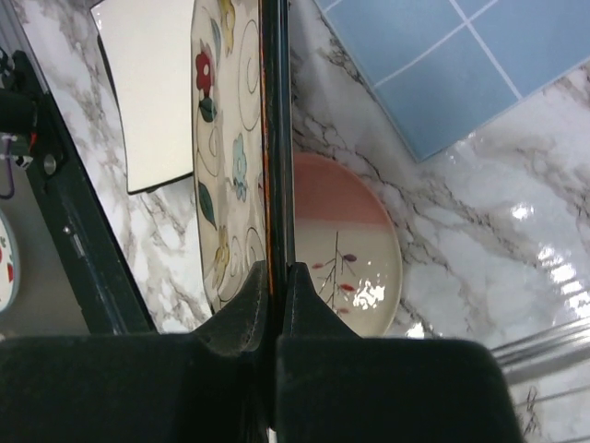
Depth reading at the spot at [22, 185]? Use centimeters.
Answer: Around 58.8 cm.
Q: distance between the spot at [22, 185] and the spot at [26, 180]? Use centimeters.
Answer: approx 1.6 cm
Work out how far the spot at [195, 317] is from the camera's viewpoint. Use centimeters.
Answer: Estimated at 43.1 cm.
